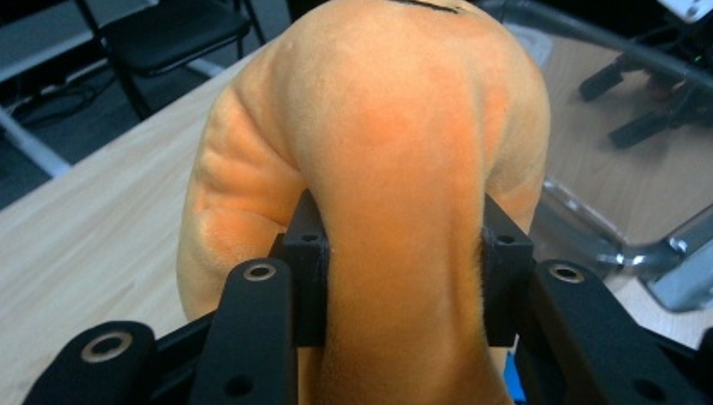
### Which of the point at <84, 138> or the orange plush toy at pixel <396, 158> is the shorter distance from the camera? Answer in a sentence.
The orange plush toy at pixel <396, 158> is closer.

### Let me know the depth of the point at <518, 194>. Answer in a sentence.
The camera is 12.0 centimetres from the point at <518, 194>.

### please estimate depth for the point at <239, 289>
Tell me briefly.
6.8 centimetres from the camera.

